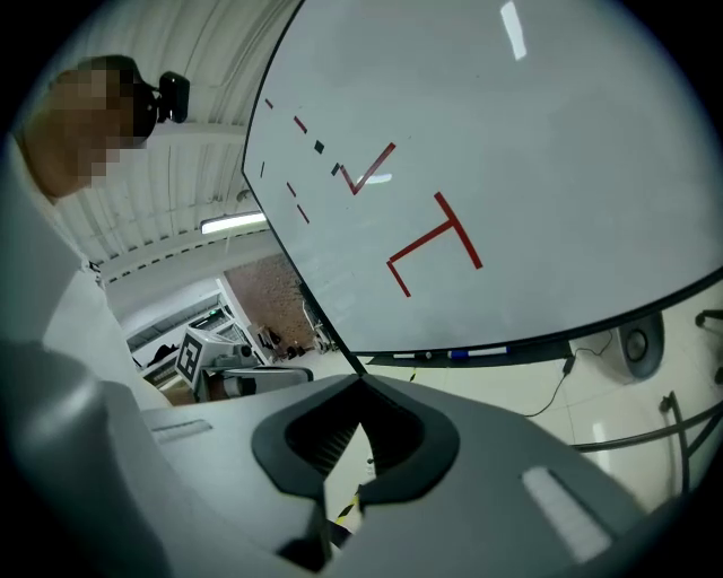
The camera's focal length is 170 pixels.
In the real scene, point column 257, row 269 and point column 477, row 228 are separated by 219 inches, point to point.
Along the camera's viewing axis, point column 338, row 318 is 22 inches out.
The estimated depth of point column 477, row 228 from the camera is 8 inches.
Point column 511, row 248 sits 7 inches from the camera.
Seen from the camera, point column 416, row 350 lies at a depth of 15 inches.
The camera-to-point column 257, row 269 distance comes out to 182 inches.
